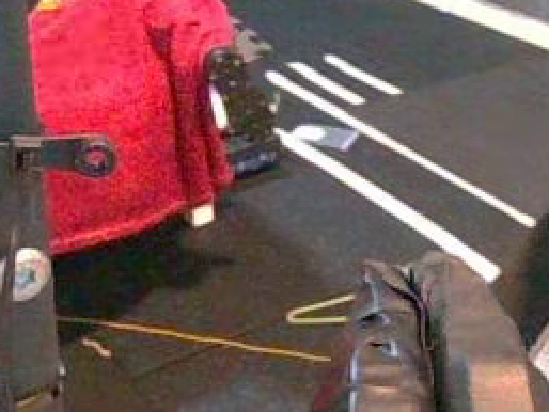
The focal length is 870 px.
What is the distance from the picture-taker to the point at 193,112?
4.209 ft

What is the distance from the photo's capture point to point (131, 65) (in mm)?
1282

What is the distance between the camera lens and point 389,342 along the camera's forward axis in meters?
0.08

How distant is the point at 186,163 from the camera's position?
131.4 centimetres

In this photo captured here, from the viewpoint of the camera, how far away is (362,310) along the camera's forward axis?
0.10 metres

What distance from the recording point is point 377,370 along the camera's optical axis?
3.06 inches

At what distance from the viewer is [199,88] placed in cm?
126.9

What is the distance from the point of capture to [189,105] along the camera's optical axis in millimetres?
1282

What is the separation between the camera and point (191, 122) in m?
1.29

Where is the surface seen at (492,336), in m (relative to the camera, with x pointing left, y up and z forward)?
(-0.020, -0.012, 0.079)
